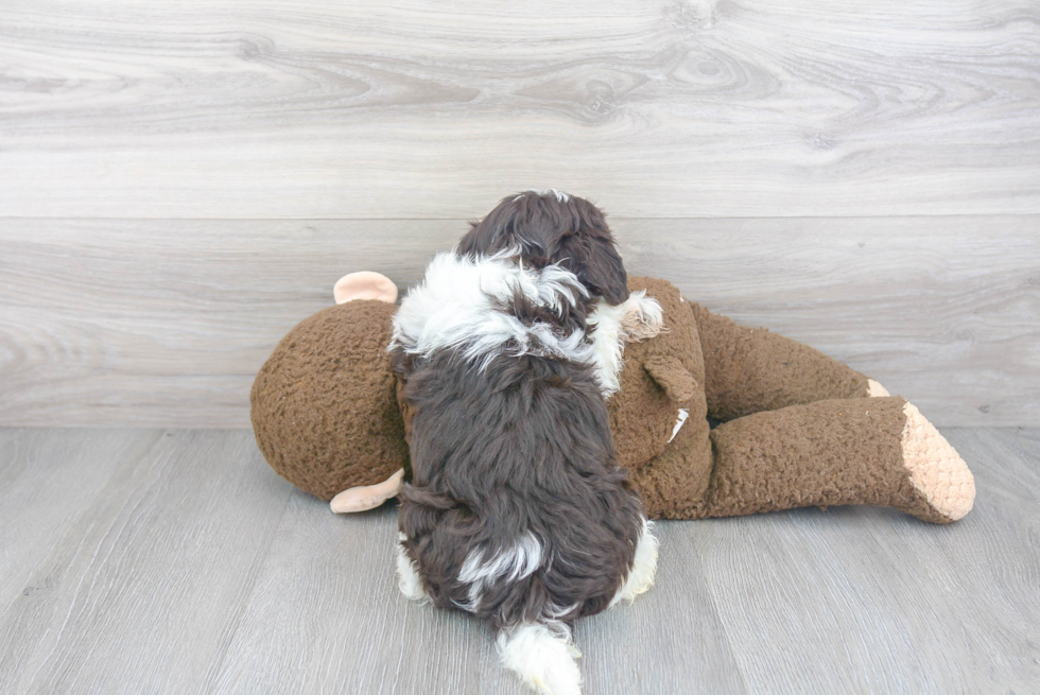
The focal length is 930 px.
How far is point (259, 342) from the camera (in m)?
0.73
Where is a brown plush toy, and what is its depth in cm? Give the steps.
Position in the image: (650, 416)
Edges: (257, 389), (952, 448)
Size in the image = sqrt((952 - 257)^2 + (448 - 389)^2) = 697 px
Physical size ≈ 47.0 cm
Depth = focal length * physical size / size in the image = 930 * 47.0 / 697 = 62.7 cm
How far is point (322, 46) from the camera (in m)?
0.66
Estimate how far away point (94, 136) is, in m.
0.69
